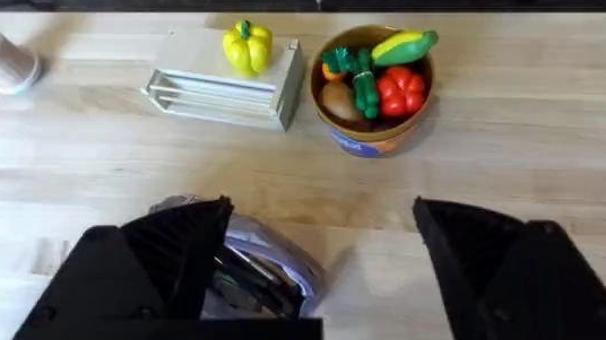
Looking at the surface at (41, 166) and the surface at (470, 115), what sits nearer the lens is the surface at (470, 115).
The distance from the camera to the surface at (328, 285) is 48.4 cm.
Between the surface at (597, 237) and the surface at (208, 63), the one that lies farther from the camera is the surface at (208, 63).
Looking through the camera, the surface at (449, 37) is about 56.0 cm away.
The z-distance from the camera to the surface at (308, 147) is 54.4 cm.
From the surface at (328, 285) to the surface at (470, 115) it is 27.8 cm.
